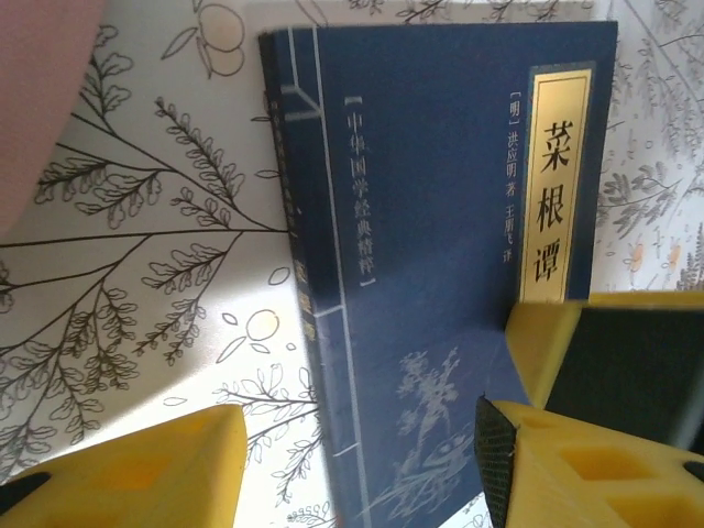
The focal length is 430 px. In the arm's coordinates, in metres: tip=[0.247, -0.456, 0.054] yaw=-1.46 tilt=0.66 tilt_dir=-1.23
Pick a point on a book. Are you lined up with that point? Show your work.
Book: pixel (440, 274)
Going straight down, the gripper lands at: (288, 357)
Gap right in the image ≈ 0.048 m
Gap up in the image ≈ 0.017 m
Image right, in the arm's axes = (cos(yaw), sin(yaw)) = (cos(-1.46), sin(-1.46)) = (0.111, -0.994)
Image up, in the arm's axes = (-sin(yaw), cos(yaw)) = (0.994, 0.111)
Move = gap right × image right + gap up × image up = 0.048 × (0.111, -0.994) + 0.017 × (0.994, 0.111) = (0.022, -0.046) m
New position = tip + move = (0.247, -0.456) + (0.022, -0.046) = (0.269, -0.502) m
Distance to move = √(0.022² + (-0.046)²) = 0.051 m
Lined up (within 0.02 m)? 0.051 ≥ 0.02, so no
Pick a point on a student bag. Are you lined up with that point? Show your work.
Student bag: pixel (33, 99)
Going straight down, the gripper lands at: (288, 357)
Gap right in the image ≈ -0.045 m
Gap up in the image ≈ 0.066 m
Image right, in the arm's axes = (cos(yaw), sin(yaw)) = (cos(-1.46), sin(-1.46)) = (0.111, -0.994)
Image up, in the arm's axes = (-sin(yaw), cos(yaw)) = (0.994, 0.111)
Move = gap right × image right + gap up × image up = -0.045 × (0.111, -0.994) + 0.066 × (0.994, 0.111) = (0.061, 0.052) m
New position = tip + move = (0.247, -0.456) + (0.061, 0.052) = (0.308, -0.404) m
Distance to move = √(0.061² + 0.052²) = 0.080 m
Lined up (within 0.02 m)? 0.080 ≥ 0.02, so no
